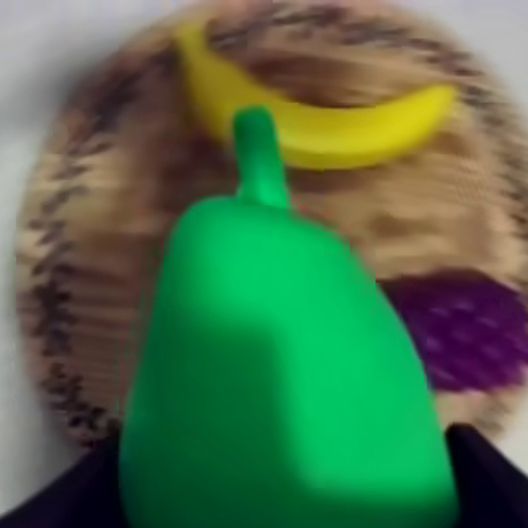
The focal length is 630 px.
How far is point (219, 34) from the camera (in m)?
0.297
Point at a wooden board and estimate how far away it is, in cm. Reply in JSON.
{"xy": [56, 305], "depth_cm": 29.2}
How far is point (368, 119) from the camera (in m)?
0.294
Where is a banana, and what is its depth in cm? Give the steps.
Pixel: (321, 119)
Endpoints: (185, 76), (424, 141)
Span in the image = sqrt((424 - 185)^2 + (141 - 76)^2) = 248 px
Physical span ≈ 12.3 cm
Distance = focal length * physical span / span in the image = 630 * 12.3 / 248 = 31.2 cm
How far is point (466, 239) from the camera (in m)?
0.348
